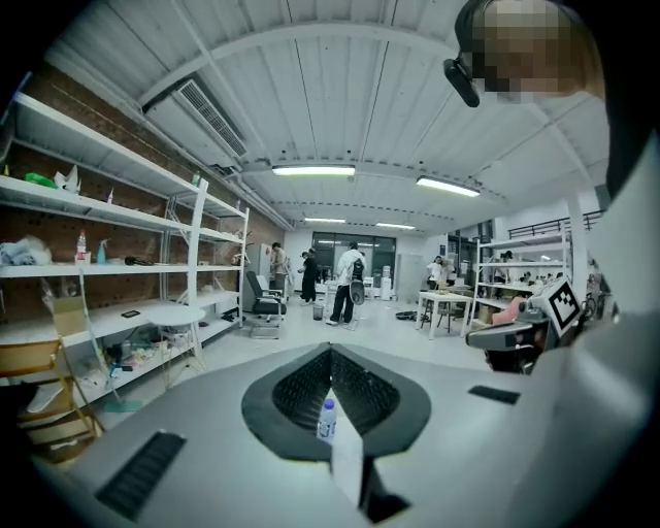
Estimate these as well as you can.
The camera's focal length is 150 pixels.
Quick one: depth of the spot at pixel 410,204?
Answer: 356.2 centimetres.
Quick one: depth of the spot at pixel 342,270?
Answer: 300.9 centimetres.
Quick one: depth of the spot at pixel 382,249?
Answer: 524.6 centimetres.
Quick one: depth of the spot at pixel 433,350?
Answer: 189.6 centimetres.
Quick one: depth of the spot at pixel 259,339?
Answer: 204.4 centimetres.
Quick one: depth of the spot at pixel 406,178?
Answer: 220.6 centimetres.
